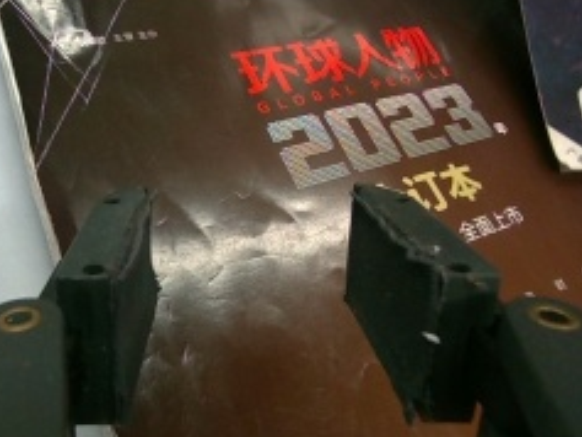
Is distance camera to point [20, 136] smaller than 80 mm?
a. Yes
b. No
b
What distance separates point [229, 310] from the camera?
a. 132 mm
b. 445 mm
c. 242 mm
a
Can you tell how far the dark-covered magazine @ [278, 263] is from the camera?
a. 444 mm
b. 80 mm
c. 142 mm
d. 251 mm
c
I need to know which is nearer the camera, point [3, 96] or point [124, 401].
a. point [3, 96]
b. point [124, 401]
b
Distance from camera to point [261, 288]: does it exceed 300 mm?
a. No
b. Yes
a
